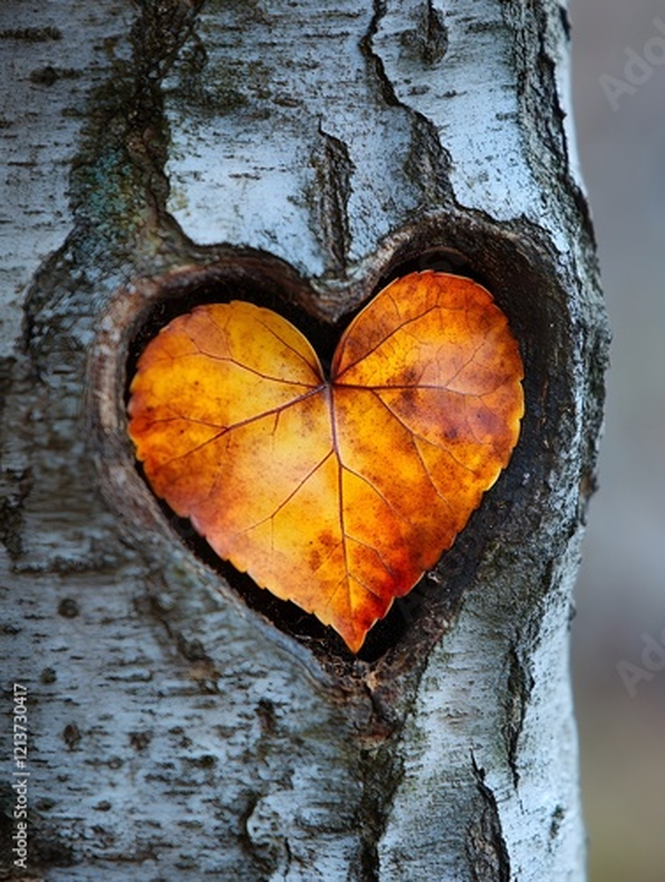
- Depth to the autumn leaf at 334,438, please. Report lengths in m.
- 0.303 meters.
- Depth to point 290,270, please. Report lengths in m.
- 0.288 meters.
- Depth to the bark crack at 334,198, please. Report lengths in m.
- 0.291 meters.
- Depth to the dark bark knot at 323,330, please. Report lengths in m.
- 0.304 meters.
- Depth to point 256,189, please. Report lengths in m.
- 0.290 meters.
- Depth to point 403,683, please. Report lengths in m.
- 0.300 meters.
